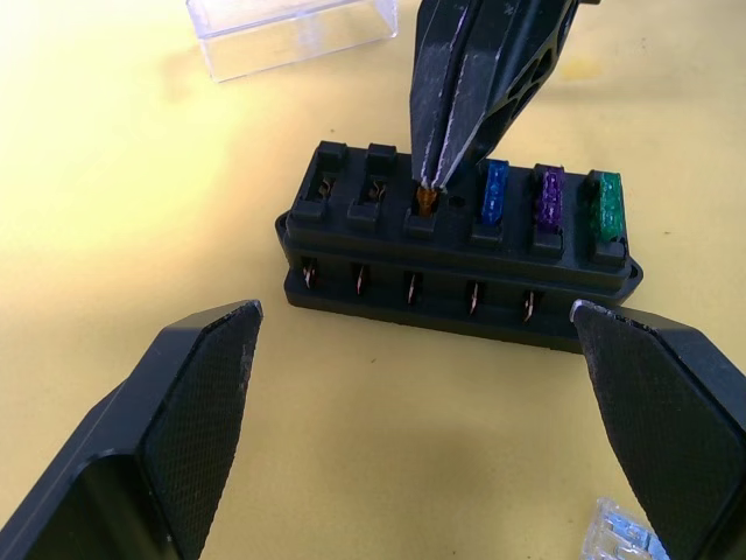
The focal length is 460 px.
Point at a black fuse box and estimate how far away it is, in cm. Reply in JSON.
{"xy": [366, 257], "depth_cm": 12.6}
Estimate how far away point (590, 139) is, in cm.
17.5
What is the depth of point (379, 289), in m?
0.137
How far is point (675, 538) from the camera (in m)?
0.068
